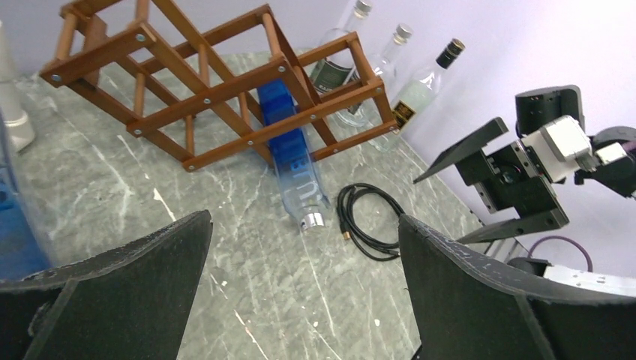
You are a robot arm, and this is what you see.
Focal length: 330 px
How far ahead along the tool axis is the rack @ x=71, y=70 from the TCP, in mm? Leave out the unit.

220

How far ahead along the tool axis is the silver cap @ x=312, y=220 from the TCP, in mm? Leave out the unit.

169

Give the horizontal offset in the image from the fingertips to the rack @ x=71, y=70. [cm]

left: 25.5

